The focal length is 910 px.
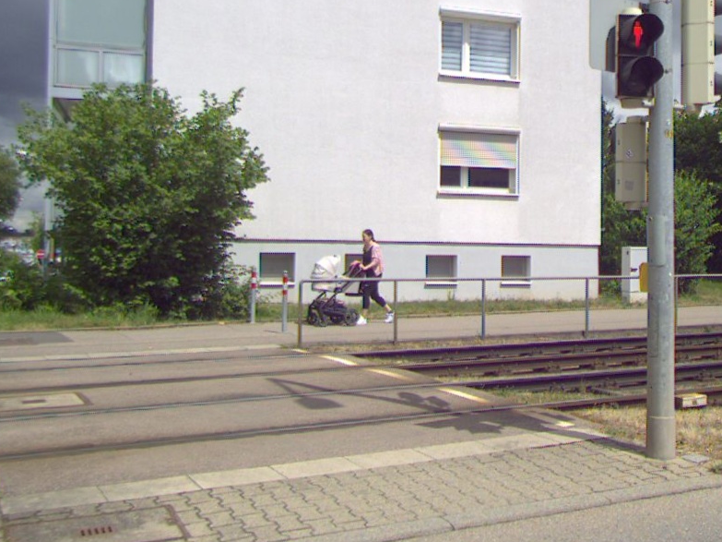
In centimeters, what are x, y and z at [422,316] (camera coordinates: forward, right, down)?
(1633, 114, 77)

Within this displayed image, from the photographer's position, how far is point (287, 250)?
2027 centimetres

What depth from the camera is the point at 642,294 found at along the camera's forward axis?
595cm

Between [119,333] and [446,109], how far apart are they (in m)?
10.0

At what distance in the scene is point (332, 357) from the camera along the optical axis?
426 inches

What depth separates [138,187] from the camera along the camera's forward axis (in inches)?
648

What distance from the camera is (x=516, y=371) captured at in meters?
10.9

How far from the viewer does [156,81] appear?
19.3 metres

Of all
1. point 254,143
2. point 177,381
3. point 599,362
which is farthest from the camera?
point 254,143

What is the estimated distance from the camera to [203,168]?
15849mm

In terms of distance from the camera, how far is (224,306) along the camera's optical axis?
1652cm

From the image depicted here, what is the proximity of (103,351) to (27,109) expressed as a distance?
24.8 ft

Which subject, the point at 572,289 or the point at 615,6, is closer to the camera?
the point at 615,6

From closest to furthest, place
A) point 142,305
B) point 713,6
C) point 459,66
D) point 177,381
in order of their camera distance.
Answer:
point 713,6, point 177,381, point 142,305, point 459,66

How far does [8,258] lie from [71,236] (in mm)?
1052

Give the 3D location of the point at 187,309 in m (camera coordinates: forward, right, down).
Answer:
(16.63, -3.00, 0.63)

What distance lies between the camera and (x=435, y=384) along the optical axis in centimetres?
871

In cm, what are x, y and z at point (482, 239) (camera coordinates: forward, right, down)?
(2099, 285, -71)

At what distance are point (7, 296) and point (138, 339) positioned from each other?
4816 millimetres

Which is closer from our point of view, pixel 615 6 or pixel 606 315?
pixel 615 6

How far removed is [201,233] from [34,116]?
12.8 ft

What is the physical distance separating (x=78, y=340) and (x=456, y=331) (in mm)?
5285

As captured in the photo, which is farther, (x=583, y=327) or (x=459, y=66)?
(x=459, y=66)
